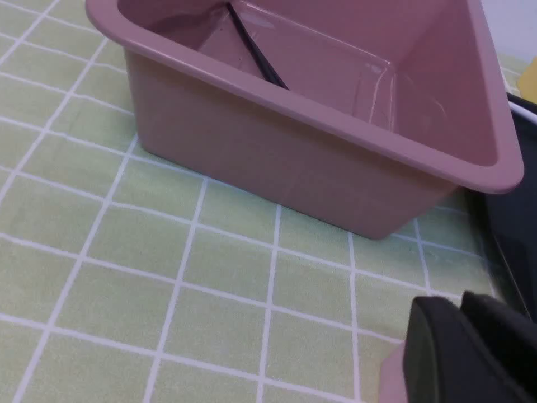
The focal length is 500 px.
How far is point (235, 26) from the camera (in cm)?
43.9
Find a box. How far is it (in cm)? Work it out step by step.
Pixel: (289, 151)
Opposite edges: (136, 119), (512, 119)
Apparent size = 512 - 136 = 376 px
Physical size ~ 21.0 cm
Depth = focal length * physical size / apparent size = 500 * 21.0 / 376 = 27.9 cm
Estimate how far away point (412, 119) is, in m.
0.387
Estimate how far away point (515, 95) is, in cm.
53.8
